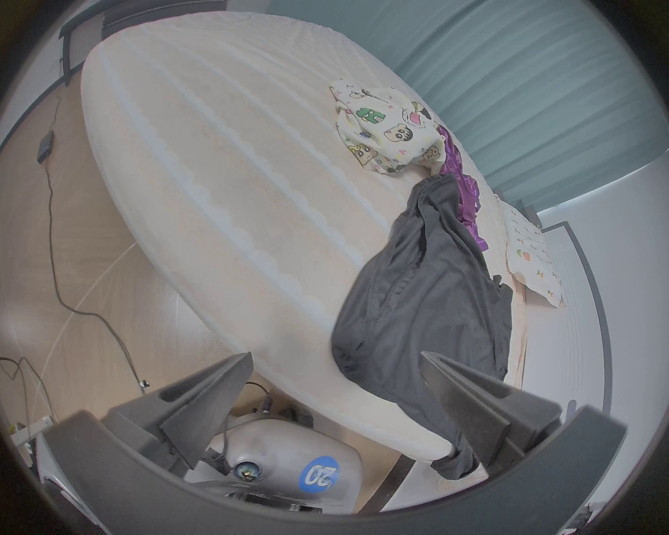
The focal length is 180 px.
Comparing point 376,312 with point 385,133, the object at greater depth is point 385,133.
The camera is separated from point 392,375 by eighteen centimetres.
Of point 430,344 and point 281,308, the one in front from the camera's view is point 281,308.
